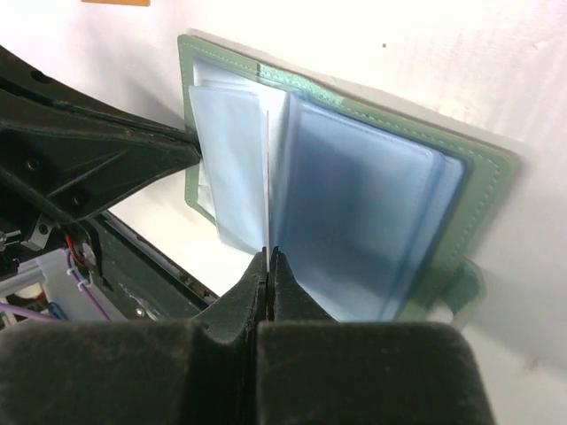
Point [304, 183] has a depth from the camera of 15.4 centimeters.
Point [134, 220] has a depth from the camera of 30.8 centimeters.
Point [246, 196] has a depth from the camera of 18.0 centimeters.
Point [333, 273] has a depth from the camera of 16.3 centimeters.
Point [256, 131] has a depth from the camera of 16.0 centimeters.
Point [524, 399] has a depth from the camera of 12.9 centimeters.
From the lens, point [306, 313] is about 8.3 centimeters away.
